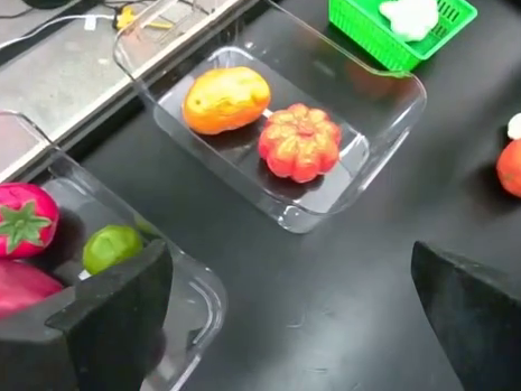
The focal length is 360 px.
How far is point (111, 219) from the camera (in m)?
0.370
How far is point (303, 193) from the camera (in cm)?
39.2
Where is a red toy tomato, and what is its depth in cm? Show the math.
Position in the image: (14, 213)
Opposite edges: (11, 183), (11, 258)
Size in the image = 258 - 183 = 75 px
Physical size ≈ 6.4 cm
Distance = focal length * physical size / size in the image = 360 * 6.4 / 75 = 30.7 cm
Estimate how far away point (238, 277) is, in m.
0.358
